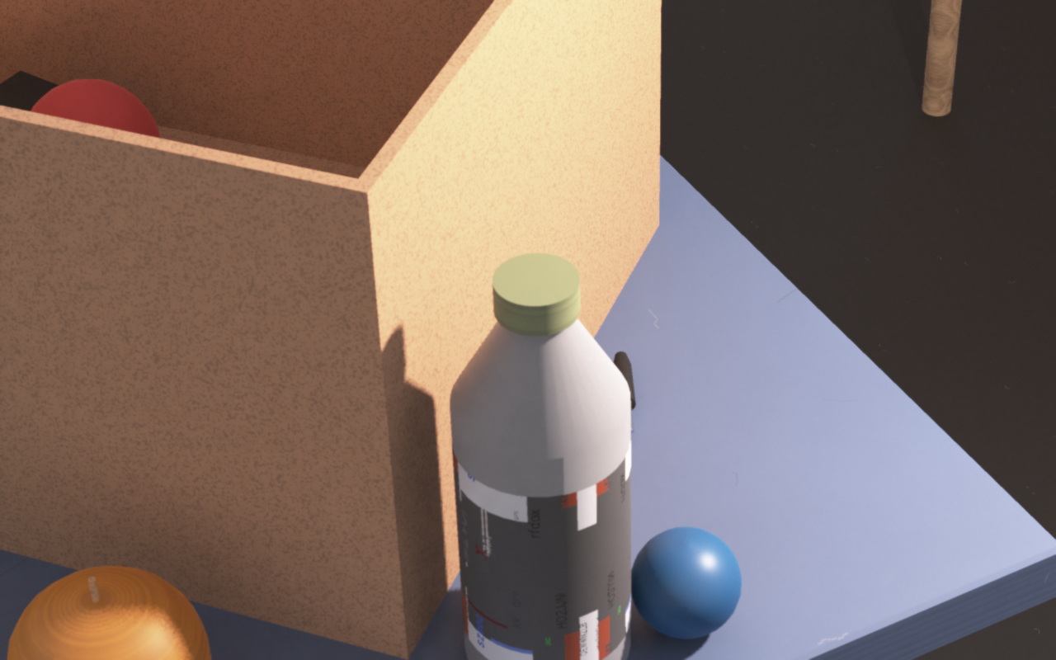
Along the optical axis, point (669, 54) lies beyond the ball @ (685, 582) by one hundred fifty centimetres.
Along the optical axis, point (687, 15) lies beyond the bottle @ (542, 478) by one hundred sixty-two centimetres.
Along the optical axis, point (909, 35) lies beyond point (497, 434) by one hundred fifty-nine centimetres.
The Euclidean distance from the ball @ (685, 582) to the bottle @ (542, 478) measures ten centimetres.
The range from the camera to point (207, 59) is one hundred fifteen centimetres.
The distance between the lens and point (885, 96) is two hundred thirty centimetres.
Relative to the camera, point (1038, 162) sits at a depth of two hundred twenty-one centimetres.
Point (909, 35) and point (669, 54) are twenty-five centimetres apart.
